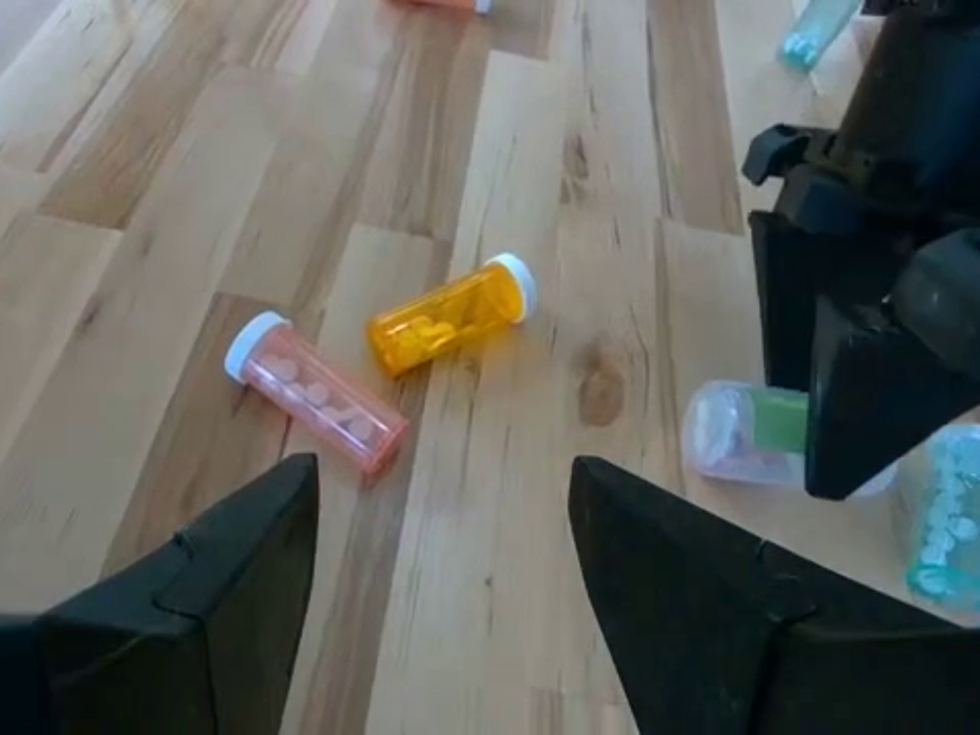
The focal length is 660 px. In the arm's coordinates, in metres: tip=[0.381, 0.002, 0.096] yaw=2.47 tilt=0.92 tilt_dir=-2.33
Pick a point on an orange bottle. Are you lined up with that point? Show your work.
Orange bottle: at (448, 321)
Spot straight below the gripper: (393, 632)
Error right in the image ≈ 0.020 m
Error up in the image ≈ 0.110 m
Image right, in the arm's axes = (cos(yaw), sin(yaw)) = (cos(2.47), sin(2.47)) = (-0.783, 0.622)
Image up, in the arm's axes = (-sin(yaw), cos(yaw)) = (-0.622, -0.783)
Move = error right * image right + error up * image up = 0.020 * (-0.783, 0.622) + 0.110 * (-0.622, -0.783) = (-0.084, -0.074) m
New position = tip + move = (0.381, 0.002) + (-0.084, -0.074) = (0.297, -0.072) m
Distance to move = sqrt((-0.084)^2 + (-0.074)^2) = 0.112 m
Lined up (within 0.02 m)? 0.112 >= 0.02, so no
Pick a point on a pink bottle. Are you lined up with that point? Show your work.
Pink bottle: at (319, 401)
Spot straight below the gripper: (393, 632)
Error right in the image ≈ -0.027 m
Error up in the image ≈ 0.072 m
Image right, in the arm's axes = (cos(yaw), sin(yaw)) = (cos(2.47), sin(2.47)) = (-0.783, 0.622)
Image up, in the arm's axes = (-sin(yaw), cos(yaw)) = (-0.622, -0.783)
Move = error right * image right + error up * image up = -0.027 * (-0.783, 0.622) + 0.072 * (-0.622, -0.783) = (-0.024, -0.073) m
New position = tip + move = (0.381, 0.002) + (-0.024, -0.073) = (0.357, -0.071) m
Distance to move = sqrt((-0.024)^2 + (-0.073)^2) = 0.077 m
Lined up (within 0.02 m)? 0.077 >= 0.02, so no
